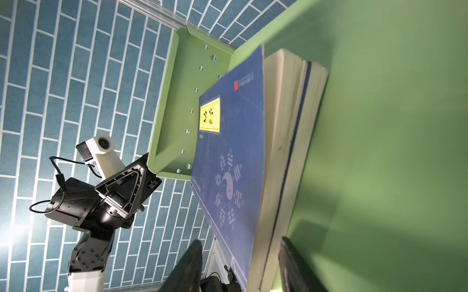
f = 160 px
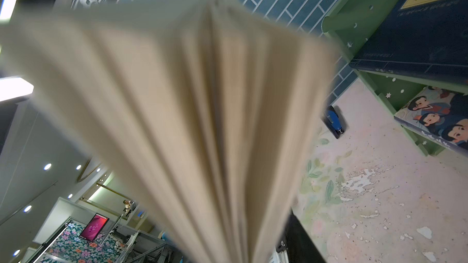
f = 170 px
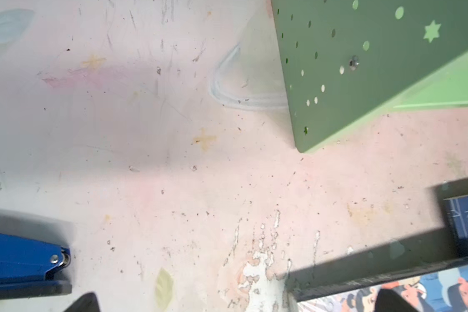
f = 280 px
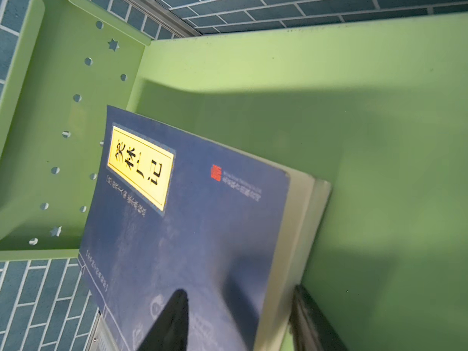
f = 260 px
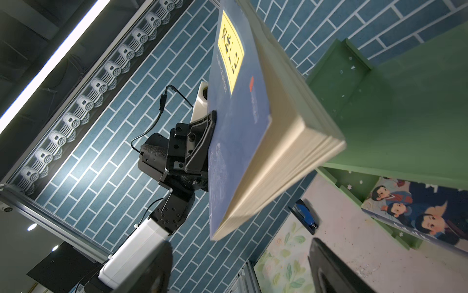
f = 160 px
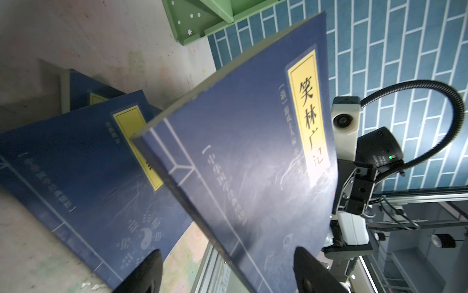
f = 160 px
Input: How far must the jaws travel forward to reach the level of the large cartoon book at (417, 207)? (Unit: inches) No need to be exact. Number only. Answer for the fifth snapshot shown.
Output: 4
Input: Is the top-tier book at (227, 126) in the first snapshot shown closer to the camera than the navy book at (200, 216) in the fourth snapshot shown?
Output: No
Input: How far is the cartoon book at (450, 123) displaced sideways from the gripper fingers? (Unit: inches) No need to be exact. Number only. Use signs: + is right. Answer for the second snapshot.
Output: +11
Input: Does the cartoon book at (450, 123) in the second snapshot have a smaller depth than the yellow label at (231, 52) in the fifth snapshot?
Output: No
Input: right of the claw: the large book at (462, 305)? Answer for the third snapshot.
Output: Yes
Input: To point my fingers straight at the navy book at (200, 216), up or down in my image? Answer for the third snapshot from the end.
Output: up
